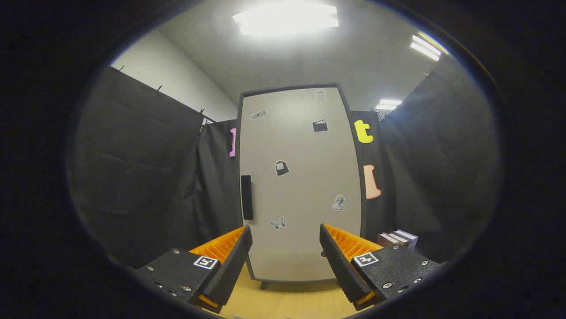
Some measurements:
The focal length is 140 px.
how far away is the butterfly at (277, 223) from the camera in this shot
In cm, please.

About 33.1 cm

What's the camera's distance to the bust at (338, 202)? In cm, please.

About 33.1 cm

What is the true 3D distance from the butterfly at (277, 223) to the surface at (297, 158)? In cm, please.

About 20.2 cm

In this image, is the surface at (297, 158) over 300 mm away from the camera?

Yes

